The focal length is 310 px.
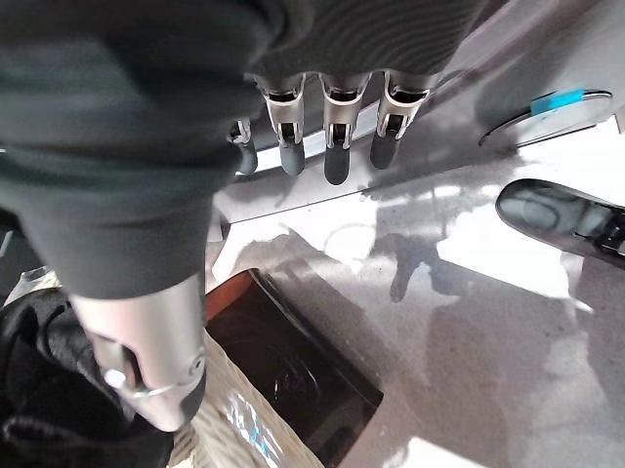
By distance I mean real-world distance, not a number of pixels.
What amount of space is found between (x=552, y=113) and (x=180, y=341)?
1.190ft

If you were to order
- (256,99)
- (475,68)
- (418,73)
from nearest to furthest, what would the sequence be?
1. (256,99)
2. (418,73)
3. (475,68)

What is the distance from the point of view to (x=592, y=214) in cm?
36.8

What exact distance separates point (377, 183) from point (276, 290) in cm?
27.9

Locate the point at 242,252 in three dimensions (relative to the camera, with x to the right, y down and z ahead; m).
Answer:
(-0.121, 0.007, 0.676)

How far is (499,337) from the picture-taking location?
43.5 centimetres

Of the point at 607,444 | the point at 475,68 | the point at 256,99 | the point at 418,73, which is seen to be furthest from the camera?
the point at 607,444

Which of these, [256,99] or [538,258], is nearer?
[256,99]

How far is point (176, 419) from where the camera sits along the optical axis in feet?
0.285

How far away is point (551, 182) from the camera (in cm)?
40.7

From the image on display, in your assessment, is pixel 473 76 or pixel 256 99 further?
pixel 473 76

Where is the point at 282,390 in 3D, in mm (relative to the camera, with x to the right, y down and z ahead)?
(-24, 228, 498)

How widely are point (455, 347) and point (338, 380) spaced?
18.4cm

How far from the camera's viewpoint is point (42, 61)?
0.040 metres

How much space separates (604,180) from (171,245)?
1.758ft

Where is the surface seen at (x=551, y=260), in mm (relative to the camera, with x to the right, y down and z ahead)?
(340, 16, 415)

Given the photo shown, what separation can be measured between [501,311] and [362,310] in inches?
7.87

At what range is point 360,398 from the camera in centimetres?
47.2

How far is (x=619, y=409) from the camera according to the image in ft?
1.198

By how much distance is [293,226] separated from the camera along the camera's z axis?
24.38 inches

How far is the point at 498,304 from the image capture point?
44.0 cm

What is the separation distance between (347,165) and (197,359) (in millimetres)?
137

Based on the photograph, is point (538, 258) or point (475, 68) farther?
point (538, 258)
